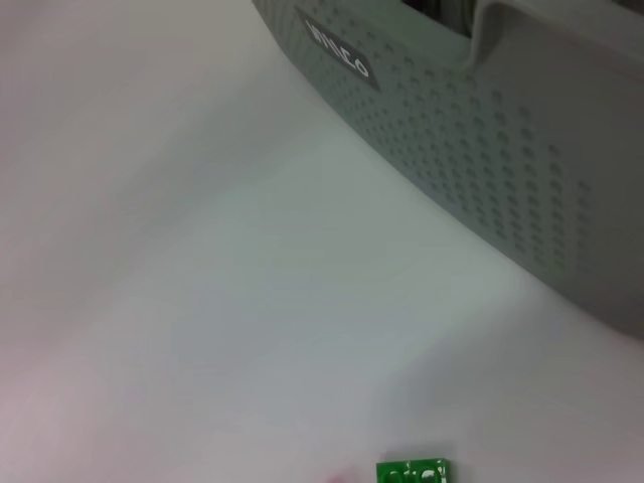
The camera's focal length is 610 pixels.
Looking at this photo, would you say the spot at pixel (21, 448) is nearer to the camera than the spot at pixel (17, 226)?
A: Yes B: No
A
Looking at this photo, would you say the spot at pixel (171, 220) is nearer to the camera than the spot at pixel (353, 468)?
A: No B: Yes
A
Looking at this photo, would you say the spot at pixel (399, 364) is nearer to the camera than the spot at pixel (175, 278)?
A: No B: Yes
B
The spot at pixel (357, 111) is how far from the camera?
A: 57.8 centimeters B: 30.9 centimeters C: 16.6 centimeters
B
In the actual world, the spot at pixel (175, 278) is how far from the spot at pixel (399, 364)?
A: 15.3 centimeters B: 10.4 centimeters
A
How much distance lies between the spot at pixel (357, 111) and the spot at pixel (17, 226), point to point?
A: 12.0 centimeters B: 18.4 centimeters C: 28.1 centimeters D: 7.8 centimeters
C
